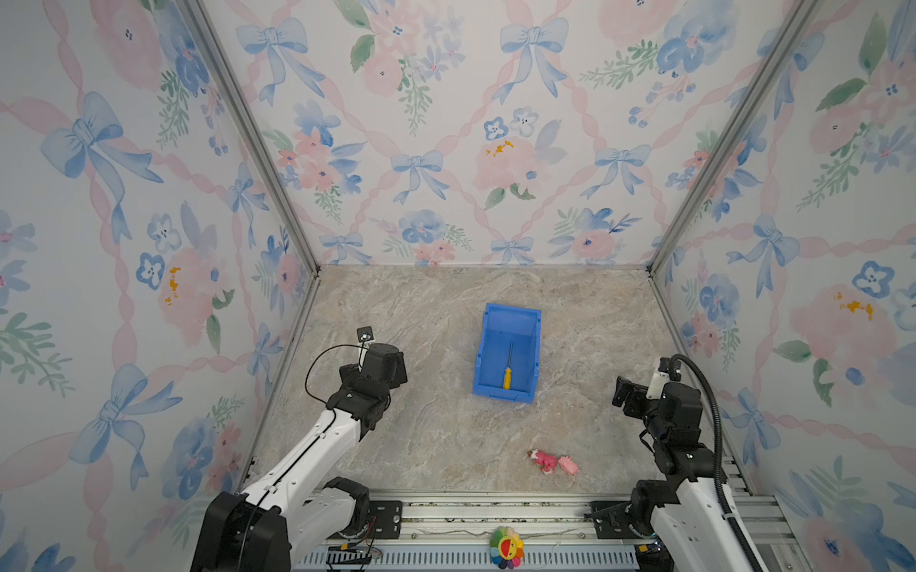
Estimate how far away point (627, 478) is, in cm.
81.3
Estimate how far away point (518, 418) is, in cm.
90.0
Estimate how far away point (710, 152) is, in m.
0.94
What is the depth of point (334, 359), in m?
1.01
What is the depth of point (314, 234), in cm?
115.3
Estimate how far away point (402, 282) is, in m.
1.18
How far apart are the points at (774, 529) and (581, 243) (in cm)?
84.8
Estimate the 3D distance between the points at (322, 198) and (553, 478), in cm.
97.6
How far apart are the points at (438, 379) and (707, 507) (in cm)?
62.1
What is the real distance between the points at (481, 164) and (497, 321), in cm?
46.8
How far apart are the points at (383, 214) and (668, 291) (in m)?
0.97
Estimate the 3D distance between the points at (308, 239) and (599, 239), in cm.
95.6
